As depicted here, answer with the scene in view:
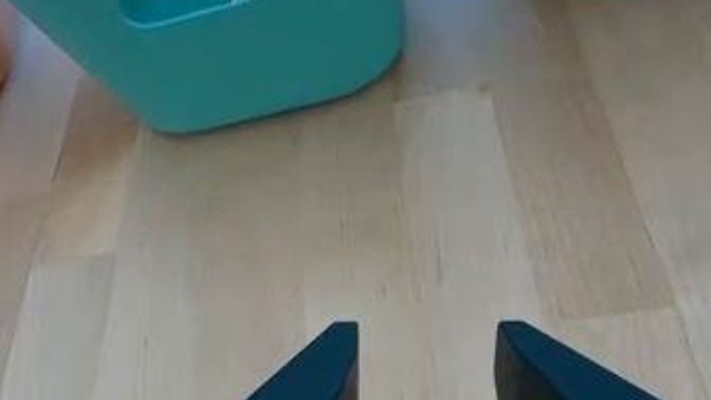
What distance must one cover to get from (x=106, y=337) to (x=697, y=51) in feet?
0.989

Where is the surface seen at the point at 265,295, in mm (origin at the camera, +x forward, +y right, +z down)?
(299, -39, 42)

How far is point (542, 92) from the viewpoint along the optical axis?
0.328 metres

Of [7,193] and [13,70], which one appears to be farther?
[13,70]

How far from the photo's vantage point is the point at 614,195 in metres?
0.285

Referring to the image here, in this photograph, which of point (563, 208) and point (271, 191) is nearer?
point (563, 208)

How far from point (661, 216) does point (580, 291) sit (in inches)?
1.83

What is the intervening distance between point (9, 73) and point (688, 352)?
42.0 cm

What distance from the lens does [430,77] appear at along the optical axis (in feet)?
1.152

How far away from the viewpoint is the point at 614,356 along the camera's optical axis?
24.6 cm

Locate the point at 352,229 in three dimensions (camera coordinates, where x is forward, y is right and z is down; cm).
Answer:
(30.9, -0.1, 1.4)

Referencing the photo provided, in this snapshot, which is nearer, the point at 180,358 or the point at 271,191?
the point at 180,358

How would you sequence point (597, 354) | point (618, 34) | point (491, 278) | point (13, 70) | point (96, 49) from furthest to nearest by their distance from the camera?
1. point (13, 70)
2. point (618, 34)
3. point (96, 49)
4. point (491, 278)
5. point (597, 354)

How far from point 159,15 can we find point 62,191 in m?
0.123

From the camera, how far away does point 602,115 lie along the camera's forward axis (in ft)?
1.020

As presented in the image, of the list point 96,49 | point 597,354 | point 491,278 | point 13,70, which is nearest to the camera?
point 597,354

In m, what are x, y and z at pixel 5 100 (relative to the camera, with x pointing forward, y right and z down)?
(0.433, -0.220, -0.062)

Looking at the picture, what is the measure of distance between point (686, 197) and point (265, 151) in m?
0.196

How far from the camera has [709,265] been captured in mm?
257

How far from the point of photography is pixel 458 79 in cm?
34.6

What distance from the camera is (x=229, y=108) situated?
0.352 meters

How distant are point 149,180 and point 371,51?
5.22 inches

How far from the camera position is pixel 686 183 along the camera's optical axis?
28.0cm
